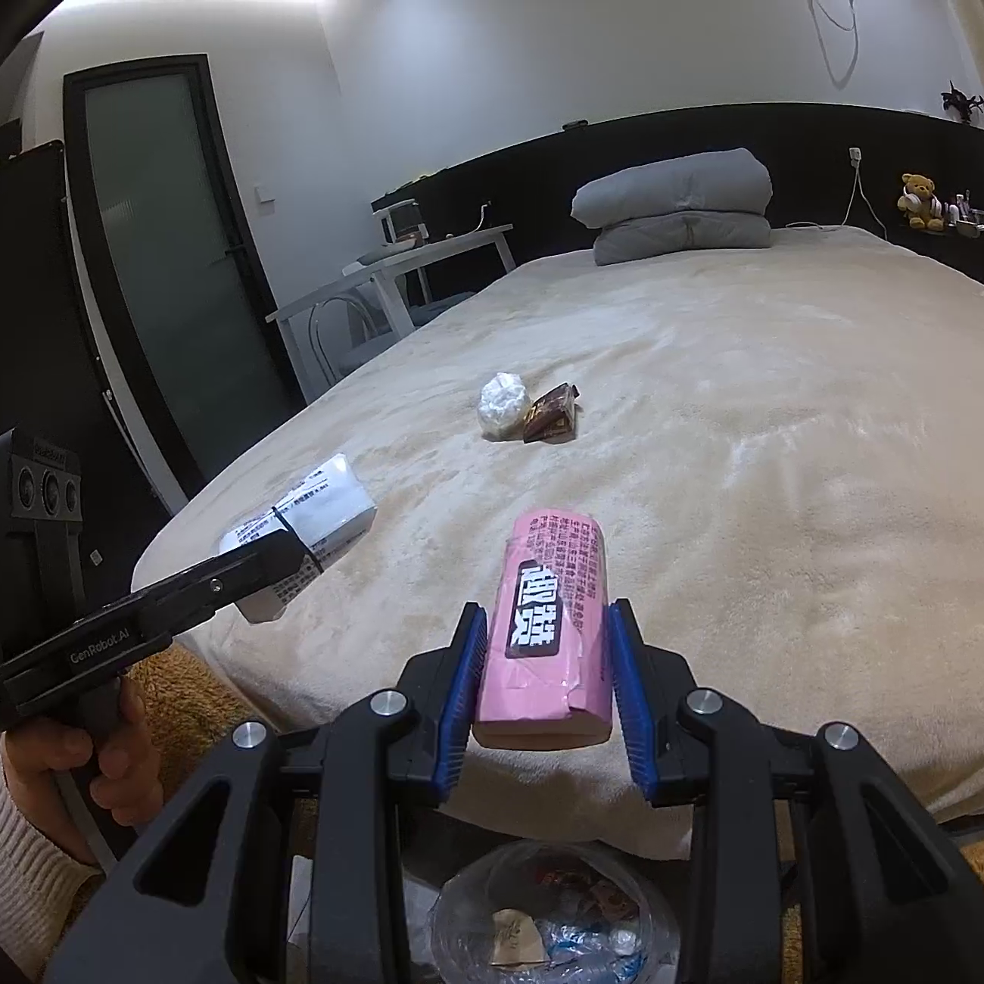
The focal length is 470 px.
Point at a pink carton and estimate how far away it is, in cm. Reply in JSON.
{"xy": [546, 685], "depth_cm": 9.1}
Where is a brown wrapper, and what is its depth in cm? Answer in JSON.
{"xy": [554, 415], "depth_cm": 41.7}
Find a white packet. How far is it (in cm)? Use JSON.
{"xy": [327, 510], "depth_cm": 17.4}
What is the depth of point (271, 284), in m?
1.443
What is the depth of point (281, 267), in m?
1.470
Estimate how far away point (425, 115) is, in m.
1.598
